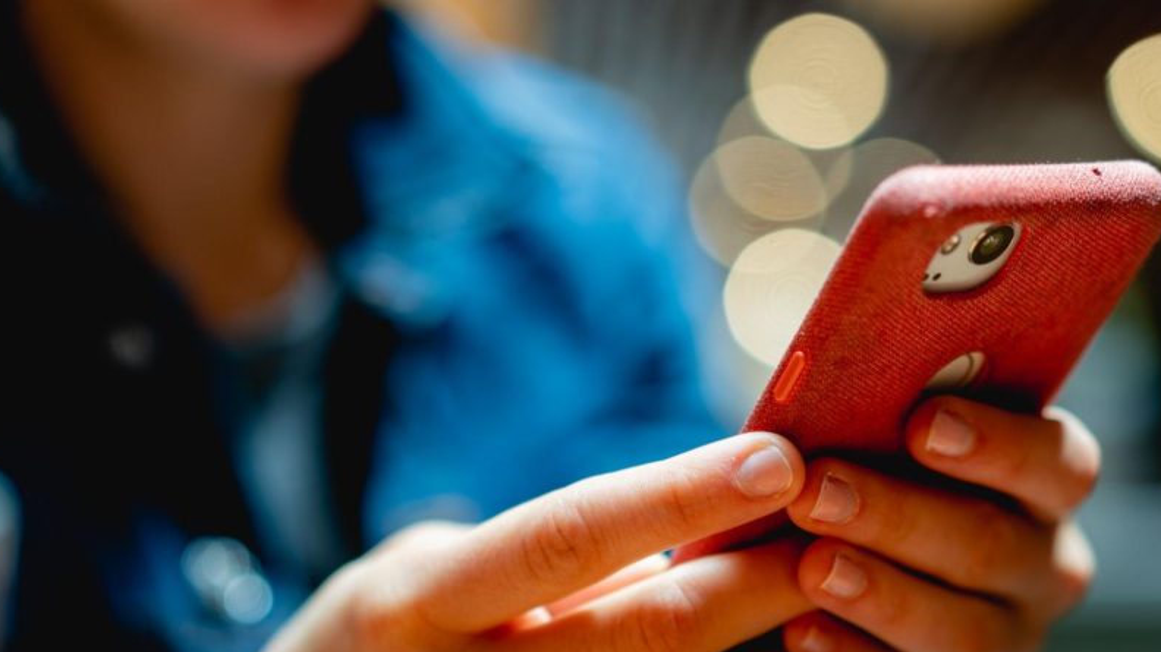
Q: need distance pixel column 513, row 588 to the smartphone at column 956, row 301
A rough figure will do.
A: 11 cm
Q: What's the as-the-crow-flies distance from pixel column 795, row 460 to pixel column 820, row 463? A rough figure will do.
A: 1 cm
Q: What's the camera's distance to the smartphone? A rough figure will do.
A: 36 cm
Q: Judge whether pixel column 820, row 463 lies more than 91 cm away from the camera. Yes or no?
A: no
Q: What depth would a depth sensor at the camera report for pixel column 850, row 476? A rough figure will do.
A: 37 cm
